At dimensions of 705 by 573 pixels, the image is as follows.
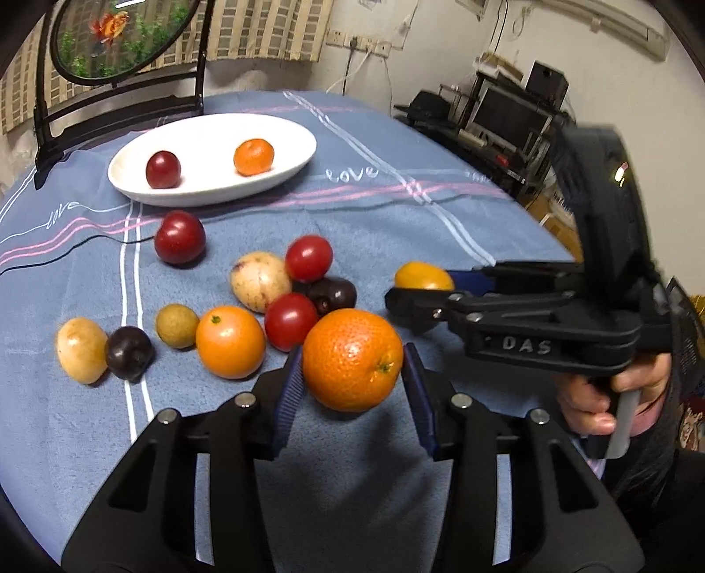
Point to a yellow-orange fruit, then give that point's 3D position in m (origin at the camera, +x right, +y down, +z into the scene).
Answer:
[422,275], at (0.044, -0.003, 0.165)

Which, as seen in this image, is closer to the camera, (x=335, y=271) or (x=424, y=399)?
(x=424, y=399)

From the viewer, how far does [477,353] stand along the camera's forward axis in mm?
97

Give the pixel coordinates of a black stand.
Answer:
[118,39]

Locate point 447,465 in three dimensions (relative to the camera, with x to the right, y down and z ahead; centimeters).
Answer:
(5.2, 10.1, 11.6)

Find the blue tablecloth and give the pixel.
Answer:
(396, 220)

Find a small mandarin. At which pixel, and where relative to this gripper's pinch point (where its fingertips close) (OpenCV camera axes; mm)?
[253, 157], offset (-99, -158, 109)

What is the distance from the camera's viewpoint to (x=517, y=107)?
1.022 meters

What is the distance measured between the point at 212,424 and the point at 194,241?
0.139m

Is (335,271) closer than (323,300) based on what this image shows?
No

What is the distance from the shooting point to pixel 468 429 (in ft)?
0.202

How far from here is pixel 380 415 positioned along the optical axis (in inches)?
5.25

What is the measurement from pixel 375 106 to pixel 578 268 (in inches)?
54.23

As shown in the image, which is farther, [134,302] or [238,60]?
[238,60]

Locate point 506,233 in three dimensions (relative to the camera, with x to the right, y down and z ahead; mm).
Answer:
(198, -59, 304)

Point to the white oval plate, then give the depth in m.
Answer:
(211, 191), 0.186 m

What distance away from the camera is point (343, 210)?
0.254 meters

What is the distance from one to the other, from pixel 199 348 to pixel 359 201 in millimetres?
210

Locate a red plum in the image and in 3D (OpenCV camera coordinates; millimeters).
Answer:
(162,169), at (-179, -105, 194)

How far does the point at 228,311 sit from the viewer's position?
4.71 inches

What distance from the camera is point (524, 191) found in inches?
40.94

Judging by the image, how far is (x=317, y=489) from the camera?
0.326ft

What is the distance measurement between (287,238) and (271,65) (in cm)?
108.9
